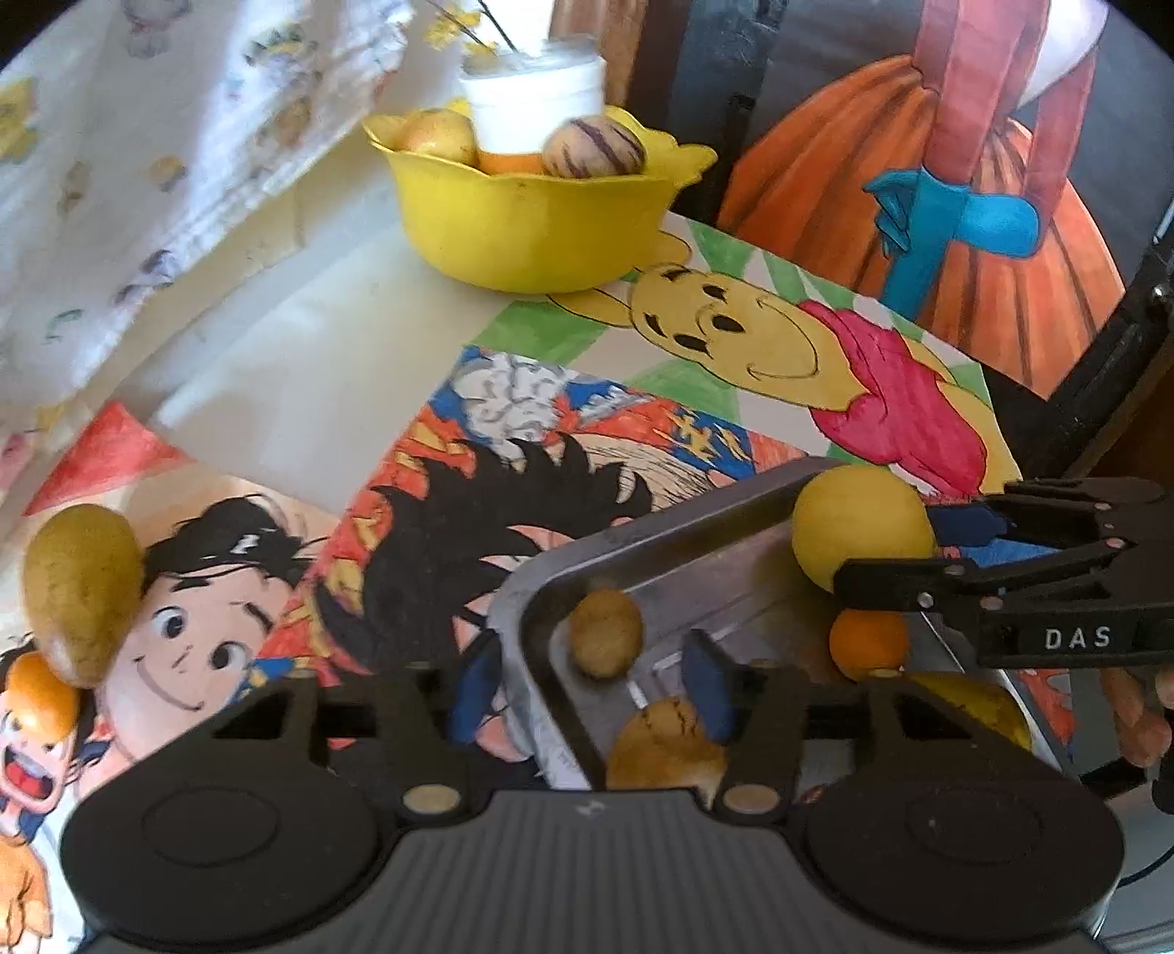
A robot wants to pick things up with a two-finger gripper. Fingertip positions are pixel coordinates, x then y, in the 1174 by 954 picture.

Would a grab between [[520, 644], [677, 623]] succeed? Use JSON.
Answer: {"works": true}

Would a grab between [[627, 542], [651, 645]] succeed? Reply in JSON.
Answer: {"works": false, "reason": "slips"}

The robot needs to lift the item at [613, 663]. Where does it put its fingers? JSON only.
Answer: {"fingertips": [[506, 640], [695, 637]]}

